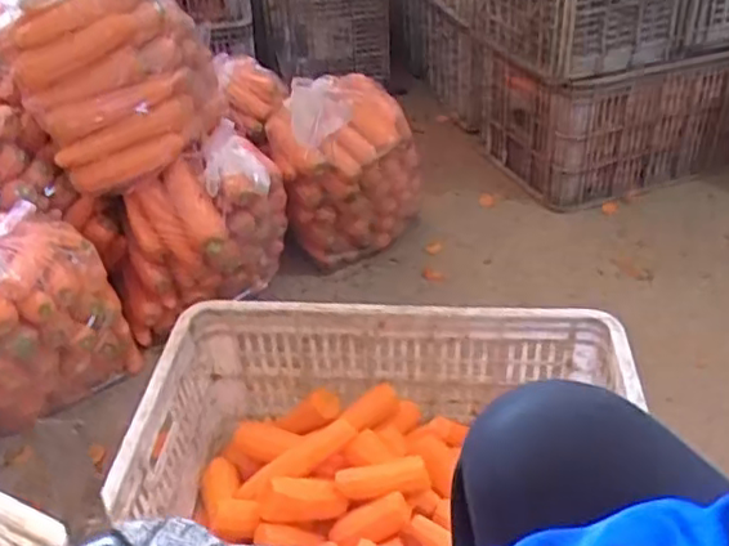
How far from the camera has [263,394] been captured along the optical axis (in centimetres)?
103.4

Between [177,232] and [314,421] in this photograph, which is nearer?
[314,421]

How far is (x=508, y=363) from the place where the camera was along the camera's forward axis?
0.959 metres

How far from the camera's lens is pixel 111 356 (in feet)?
4.024

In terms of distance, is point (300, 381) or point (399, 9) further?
point (399, 9)

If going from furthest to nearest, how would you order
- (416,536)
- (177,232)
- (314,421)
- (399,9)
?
(399,9), (177,232), (314,421), (416,536)

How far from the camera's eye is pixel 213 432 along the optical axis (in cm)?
99.3

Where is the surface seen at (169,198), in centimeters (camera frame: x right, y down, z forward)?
(-31.2, -11.8, 124.2)

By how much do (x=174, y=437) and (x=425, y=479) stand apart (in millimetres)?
293

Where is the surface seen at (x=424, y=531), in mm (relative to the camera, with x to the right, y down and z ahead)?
(65, 279, 840)

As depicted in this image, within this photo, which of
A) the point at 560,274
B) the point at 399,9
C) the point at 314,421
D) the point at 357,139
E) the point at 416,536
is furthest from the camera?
the point at 399,9

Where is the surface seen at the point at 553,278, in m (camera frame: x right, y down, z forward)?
(0.364, 0.011, 1.499)

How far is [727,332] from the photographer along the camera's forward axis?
1.376m

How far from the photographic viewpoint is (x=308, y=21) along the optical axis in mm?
2138

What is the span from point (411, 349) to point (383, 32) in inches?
53.25

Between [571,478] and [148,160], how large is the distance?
0.938 meters

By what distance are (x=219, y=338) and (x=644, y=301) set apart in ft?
2.759

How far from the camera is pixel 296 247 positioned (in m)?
1.448

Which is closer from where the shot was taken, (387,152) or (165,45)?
(165,45)

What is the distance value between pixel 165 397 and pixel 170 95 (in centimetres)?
58.4

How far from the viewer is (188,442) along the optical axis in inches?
36.45

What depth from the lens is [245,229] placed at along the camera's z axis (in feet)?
4.072

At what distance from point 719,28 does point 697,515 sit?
142.6 cm
